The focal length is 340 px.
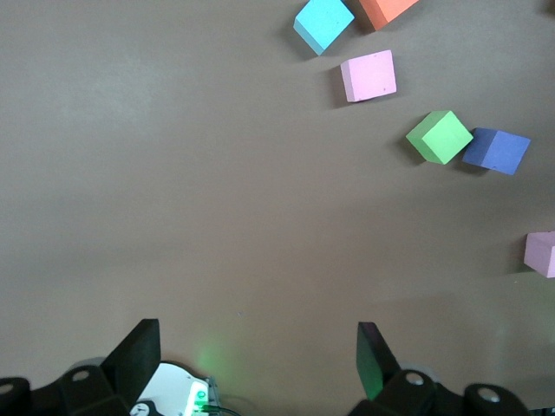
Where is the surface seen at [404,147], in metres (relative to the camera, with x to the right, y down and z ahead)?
(0.216, -0.111, 0.582)

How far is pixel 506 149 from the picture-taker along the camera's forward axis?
53.0 centimetres

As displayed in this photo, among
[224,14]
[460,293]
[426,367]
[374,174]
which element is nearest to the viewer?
[224,14]

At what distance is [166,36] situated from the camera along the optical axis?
521 millimetres

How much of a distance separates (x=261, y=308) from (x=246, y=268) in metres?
0.094

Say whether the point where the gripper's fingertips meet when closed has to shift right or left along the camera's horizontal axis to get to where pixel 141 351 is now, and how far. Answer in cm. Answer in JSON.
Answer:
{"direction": "left", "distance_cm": 4.4}

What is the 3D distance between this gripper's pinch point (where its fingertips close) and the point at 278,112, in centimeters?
45.7

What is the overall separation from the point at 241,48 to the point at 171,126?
0.560 feet

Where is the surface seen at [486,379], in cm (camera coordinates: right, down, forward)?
(45.4, 36.9, 73.4)

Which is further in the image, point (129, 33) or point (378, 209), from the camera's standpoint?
point (378, 209)

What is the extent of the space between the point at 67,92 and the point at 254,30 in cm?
31.9

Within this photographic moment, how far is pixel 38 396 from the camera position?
10.1 centimetres

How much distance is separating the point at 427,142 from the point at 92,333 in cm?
72.0

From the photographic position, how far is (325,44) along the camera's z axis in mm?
477

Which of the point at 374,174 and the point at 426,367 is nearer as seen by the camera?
the point at 374,174

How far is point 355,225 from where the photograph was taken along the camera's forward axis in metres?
0.620

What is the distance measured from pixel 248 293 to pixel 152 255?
0.643 feet

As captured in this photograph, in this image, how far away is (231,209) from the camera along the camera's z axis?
0.606 meters

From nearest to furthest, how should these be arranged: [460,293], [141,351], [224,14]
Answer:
[141,351]
[224,14]
[460,293]

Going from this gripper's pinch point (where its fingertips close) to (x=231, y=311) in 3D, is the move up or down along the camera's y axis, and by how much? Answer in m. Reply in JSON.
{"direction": "down", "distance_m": 0.136}

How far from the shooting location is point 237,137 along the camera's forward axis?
0.570 metres

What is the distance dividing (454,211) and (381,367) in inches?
22.92

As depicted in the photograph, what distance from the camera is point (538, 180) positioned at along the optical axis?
60.6 centimetres

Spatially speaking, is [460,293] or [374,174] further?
[460,293]

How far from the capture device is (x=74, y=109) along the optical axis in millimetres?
549

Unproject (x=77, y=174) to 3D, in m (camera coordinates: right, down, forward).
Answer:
(-0.352, -0.065, 0.580)

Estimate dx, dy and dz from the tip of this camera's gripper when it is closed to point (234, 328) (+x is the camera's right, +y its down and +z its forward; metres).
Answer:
(-0.082, 0.175, 0.515)
